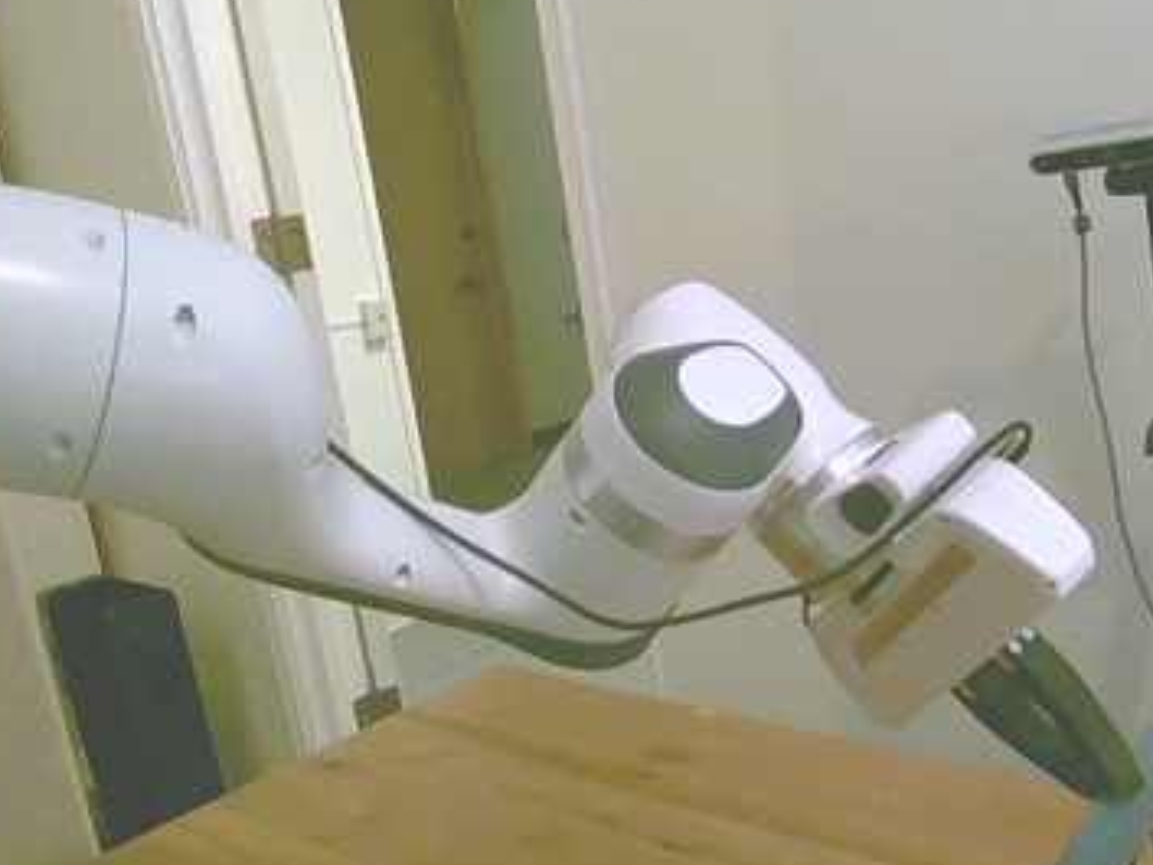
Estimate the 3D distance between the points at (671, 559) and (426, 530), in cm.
11.7
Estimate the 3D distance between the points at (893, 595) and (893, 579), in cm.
1.5
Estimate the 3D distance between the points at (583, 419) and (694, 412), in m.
0.059
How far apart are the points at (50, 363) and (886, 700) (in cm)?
46.1
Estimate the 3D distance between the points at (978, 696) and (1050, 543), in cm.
12.3
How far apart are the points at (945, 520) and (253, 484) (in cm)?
30.2
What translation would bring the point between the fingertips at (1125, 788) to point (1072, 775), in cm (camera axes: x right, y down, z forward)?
-2.5, -0.6, 0.4
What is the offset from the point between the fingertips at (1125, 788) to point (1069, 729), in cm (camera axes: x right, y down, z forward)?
-3.2, -3.2, -1.4
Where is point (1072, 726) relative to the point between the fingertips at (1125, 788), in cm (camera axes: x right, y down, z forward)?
-3.1, -3.4, -1.4
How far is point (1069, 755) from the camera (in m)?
0.653
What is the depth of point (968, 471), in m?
0.601
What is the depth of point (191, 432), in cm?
45.4
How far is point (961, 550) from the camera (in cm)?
60.9
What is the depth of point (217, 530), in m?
0.507
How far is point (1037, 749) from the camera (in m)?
0.660
